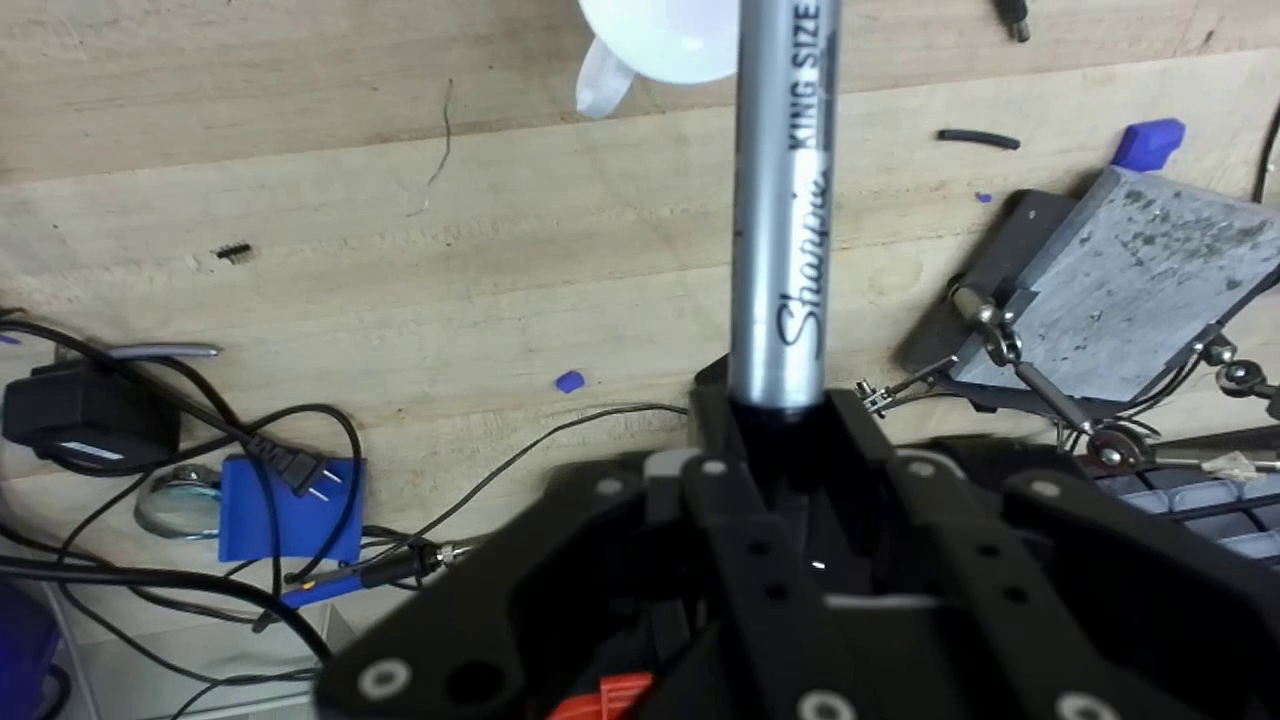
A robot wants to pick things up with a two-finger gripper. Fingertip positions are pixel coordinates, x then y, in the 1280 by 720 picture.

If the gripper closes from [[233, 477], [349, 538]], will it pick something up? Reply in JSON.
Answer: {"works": false, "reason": "slips"}

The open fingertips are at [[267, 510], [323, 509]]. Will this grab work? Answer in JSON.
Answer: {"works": false, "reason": "too_narrow"}

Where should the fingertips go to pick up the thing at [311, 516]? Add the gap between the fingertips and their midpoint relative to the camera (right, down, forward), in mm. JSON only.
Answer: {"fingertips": [[217, 523], [372, 520]], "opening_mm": 90, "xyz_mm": [-219, 101, 462]}

